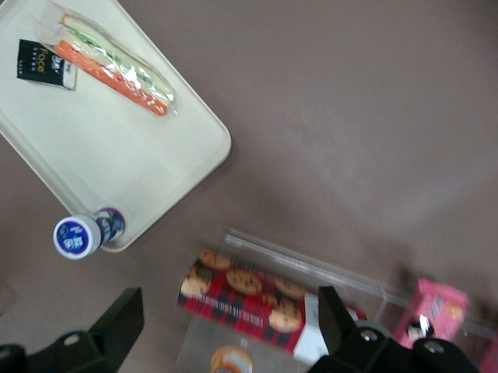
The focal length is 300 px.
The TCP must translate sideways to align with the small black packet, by 11.4 inches left.
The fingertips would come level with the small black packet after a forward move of 11.2 inches.
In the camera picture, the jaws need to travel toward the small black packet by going up.
